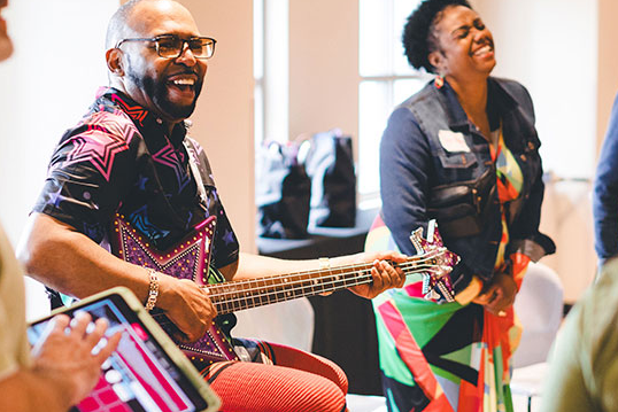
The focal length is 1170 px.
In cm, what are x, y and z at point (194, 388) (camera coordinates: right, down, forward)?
(-15, 25, 156)

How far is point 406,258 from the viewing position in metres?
2.63

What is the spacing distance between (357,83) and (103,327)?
4.94 m

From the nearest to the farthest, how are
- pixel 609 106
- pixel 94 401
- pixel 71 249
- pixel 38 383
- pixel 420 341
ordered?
1. pixel 38 383
2. pixel 94 401
3. pixel 71 249
4. pixel 420 341
5. pixel 609 106

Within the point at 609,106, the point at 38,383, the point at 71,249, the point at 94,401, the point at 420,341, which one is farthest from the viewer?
the point at 609,106

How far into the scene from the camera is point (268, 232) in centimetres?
506

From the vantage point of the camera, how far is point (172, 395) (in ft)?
5.13

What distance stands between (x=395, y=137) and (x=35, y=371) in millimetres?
2021

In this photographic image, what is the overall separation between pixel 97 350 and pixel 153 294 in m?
0.67

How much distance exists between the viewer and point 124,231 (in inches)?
88.6

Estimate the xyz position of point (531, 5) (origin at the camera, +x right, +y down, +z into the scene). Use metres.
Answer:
(1.37, -1.24, 7.31)

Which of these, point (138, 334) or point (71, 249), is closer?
point (138, 334)

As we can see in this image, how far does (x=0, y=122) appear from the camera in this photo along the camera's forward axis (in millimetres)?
3504

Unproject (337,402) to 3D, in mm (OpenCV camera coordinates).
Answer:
(56, 389, 2311)

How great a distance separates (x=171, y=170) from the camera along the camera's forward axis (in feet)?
7.59

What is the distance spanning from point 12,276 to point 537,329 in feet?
10.1

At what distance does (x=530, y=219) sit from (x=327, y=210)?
86.6 inches

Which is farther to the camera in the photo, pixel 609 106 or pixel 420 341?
pixel 609 106

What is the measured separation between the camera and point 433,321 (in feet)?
10.6

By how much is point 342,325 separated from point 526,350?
2.99 ft

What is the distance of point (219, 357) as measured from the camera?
2.31 m

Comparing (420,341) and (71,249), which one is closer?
(71,249)

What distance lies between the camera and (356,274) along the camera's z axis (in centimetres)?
249
